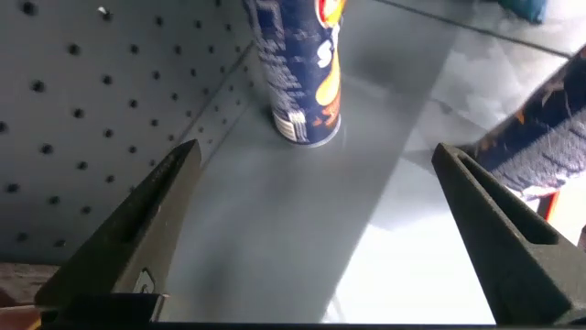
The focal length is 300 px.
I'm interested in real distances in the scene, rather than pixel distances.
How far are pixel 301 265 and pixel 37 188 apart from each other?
190 millimetres

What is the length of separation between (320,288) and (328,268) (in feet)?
0.056

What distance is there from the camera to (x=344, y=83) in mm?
314

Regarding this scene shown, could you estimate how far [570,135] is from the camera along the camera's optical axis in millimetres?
163

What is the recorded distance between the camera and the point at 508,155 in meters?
0.208

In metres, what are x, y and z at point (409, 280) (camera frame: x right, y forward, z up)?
(0.094, 0.242, -0.092)

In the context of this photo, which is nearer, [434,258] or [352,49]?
[434,258]

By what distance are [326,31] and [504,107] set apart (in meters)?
0.221

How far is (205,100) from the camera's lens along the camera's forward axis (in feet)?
0.870

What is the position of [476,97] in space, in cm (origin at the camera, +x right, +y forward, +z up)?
(18.3, 29.8, 7.1)

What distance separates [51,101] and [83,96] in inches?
0.66

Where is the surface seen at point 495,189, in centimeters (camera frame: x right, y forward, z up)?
(6.5, 9.6, -0.7)

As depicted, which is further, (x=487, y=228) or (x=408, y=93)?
(x=408, y=93)

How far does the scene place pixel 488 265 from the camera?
0.088 meters

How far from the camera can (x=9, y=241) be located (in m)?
0.169

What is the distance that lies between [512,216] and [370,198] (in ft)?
0.594

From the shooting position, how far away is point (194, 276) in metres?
0.258

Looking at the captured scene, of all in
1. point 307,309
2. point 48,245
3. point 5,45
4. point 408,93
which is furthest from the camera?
point 408,93

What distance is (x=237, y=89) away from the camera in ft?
0.975

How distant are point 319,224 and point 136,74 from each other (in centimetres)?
18.2

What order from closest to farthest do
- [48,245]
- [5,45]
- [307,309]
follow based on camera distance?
1. [5,45]
2. [48,245]
3. [307,309]

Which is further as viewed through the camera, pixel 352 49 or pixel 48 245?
pixel 352 49

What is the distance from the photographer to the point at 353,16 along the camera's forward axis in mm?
346
